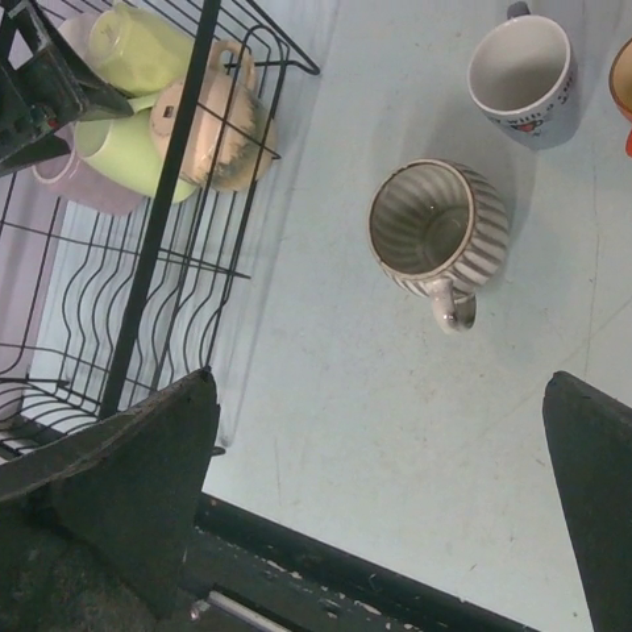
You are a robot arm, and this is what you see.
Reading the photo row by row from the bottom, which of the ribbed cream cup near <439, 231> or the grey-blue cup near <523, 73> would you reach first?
The ribbed cream cup

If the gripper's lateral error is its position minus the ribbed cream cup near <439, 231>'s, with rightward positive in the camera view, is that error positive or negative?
Negative

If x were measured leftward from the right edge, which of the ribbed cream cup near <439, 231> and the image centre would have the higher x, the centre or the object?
The centre

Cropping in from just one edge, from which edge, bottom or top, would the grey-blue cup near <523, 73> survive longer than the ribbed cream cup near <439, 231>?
Bottom

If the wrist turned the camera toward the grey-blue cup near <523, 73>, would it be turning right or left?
Right

